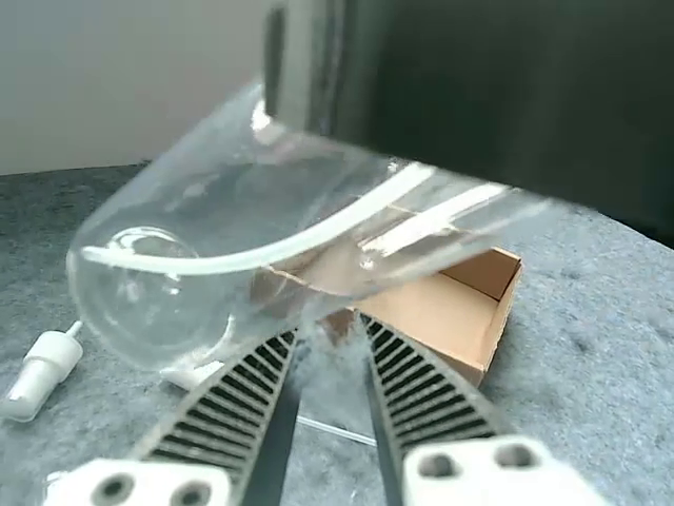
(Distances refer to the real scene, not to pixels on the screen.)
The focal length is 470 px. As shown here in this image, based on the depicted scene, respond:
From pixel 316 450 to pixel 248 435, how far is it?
0.171 m

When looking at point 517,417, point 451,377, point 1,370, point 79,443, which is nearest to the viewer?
point 451,377

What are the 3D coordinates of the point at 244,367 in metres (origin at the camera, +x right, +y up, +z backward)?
(-0.022, -0.027, -0.111)

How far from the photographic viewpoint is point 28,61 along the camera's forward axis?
0.378 metres

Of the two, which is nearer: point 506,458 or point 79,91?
point 506,458

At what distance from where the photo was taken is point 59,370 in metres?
0.243

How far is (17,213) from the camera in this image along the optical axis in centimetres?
36.5

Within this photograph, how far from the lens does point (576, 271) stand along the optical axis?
0.469 m

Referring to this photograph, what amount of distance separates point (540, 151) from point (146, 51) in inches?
18.04

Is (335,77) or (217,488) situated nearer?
(335,77)

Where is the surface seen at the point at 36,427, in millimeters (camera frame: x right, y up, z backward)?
(-143, -83, -227)

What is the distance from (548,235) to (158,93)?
432mm

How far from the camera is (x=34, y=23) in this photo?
0.365 meters

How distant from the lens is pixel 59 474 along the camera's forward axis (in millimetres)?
210

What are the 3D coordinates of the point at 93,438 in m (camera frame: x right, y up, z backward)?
(-0.116, -0.089, -0.228)

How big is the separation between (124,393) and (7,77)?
0.287 metres

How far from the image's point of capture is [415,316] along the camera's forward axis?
35.7 centimetres

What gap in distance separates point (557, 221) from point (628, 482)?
0.360m

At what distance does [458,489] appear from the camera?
0.241 ft

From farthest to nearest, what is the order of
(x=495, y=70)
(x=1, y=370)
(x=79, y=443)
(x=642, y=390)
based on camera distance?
(x=642, y=390) > (x=1, y=370) > (x=79, y=443) > (x=495, y=70)

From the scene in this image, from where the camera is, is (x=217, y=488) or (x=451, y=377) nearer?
(x=217, y=488)

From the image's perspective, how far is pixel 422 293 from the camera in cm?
38.4

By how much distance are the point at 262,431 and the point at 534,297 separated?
0.369 meters
